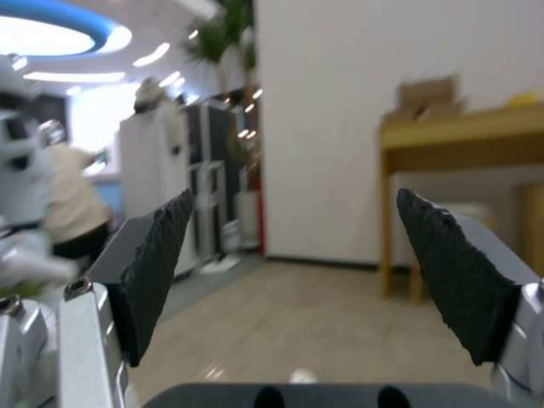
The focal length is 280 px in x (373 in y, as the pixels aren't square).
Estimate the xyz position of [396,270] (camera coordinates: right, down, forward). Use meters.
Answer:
(0.897, 0.361, 2.010)

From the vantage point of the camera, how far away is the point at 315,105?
224.5 centimetres

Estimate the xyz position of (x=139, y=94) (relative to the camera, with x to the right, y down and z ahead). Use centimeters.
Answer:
(-100.4, -61.7, 206.3)

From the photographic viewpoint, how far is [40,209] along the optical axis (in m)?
1.329

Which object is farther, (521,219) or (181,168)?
(181,168)

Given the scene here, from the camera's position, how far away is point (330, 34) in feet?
7.035

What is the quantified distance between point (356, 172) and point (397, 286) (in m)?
0.688

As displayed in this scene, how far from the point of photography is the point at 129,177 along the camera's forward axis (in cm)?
230.9

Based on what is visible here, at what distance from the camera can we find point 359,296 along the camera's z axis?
1708mm

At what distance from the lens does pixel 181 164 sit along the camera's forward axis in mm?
2294

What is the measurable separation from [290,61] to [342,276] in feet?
4.546

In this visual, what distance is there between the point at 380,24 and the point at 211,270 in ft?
6.528

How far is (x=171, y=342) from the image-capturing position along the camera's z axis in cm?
139.2

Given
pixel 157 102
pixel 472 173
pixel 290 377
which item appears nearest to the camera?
pixel 290 377

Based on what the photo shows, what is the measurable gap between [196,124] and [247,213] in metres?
0.918

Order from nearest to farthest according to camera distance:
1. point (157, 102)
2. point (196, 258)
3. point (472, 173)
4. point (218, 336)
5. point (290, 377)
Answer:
point (290, 377), point (218, 336), point (472, 173), point (157, 102), point (196, 258)

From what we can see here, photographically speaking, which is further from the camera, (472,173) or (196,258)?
(196,258)

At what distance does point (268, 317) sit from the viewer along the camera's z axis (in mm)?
1564

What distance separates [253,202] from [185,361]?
66.79 inches

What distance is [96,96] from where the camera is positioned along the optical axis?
526.3 centimetres

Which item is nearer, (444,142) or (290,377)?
(290,377)

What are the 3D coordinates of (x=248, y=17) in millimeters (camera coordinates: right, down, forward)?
(-265, -1476, 2905)

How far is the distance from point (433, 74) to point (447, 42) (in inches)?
6.34
